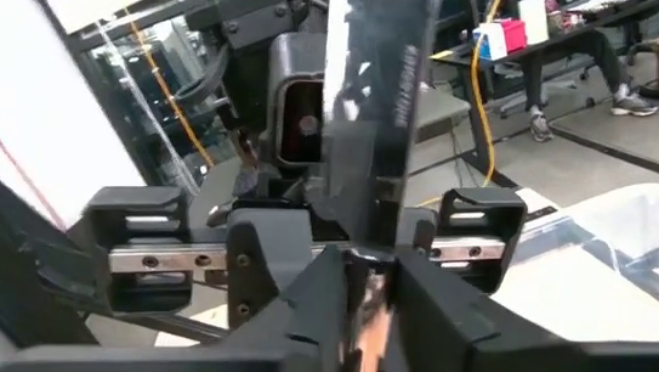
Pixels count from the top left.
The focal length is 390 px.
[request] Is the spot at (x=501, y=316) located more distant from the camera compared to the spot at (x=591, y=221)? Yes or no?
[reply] no
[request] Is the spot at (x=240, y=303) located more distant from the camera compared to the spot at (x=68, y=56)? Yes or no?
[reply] no
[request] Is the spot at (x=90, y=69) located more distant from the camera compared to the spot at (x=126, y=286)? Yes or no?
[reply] yes
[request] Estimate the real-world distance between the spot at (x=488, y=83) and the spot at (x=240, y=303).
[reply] 406.0 cm
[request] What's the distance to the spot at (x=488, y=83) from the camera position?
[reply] 375.4 cm
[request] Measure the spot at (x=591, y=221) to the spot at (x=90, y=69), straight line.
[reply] 377.6 cm
